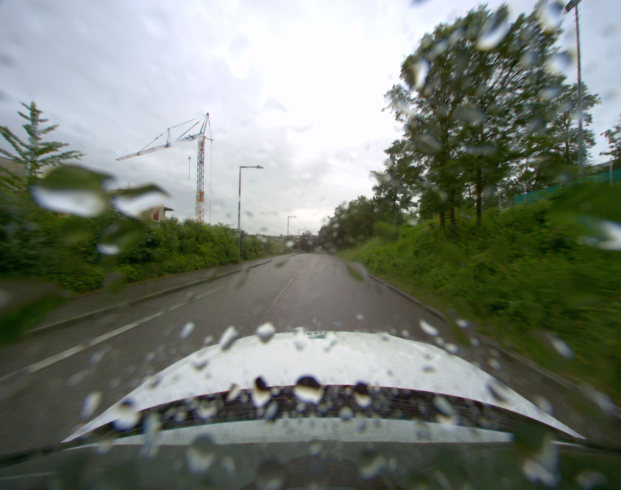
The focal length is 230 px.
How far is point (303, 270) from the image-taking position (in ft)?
47.3

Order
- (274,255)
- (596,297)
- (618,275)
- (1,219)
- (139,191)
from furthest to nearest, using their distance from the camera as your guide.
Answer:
(274,255), (139,191), (1,219), (618,275), (596,297)

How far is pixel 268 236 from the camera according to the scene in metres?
37.6

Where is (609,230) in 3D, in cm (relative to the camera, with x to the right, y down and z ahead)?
(555, -24, 438)

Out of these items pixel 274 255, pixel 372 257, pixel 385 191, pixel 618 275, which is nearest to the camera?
pixel 618 275

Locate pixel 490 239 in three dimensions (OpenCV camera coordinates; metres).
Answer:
(5.42, -0.12, 7.16)

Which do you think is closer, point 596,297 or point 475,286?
point 596,297

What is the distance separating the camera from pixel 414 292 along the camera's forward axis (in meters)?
6.61

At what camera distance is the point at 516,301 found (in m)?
3.80

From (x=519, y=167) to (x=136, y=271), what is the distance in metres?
13.3

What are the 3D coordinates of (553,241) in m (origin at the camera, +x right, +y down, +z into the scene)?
(4.92, -0.04, 4.79)

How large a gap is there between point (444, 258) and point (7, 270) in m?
11.7

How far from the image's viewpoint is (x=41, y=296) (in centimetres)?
577

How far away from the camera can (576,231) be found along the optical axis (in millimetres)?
4949

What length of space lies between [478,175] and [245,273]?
11221mm

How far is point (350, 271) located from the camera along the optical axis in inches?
530

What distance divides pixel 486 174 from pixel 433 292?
458cm

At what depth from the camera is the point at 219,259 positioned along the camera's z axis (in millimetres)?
16069

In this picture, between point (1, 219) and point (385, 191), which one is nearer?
point (1, 219)

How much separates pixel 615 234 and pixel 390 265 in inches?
271

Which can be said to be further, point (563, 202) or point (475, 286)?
point (563, 202)

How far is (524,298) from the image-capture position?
3.86 meters

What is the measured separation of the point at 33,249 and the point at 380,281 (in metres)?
10.2
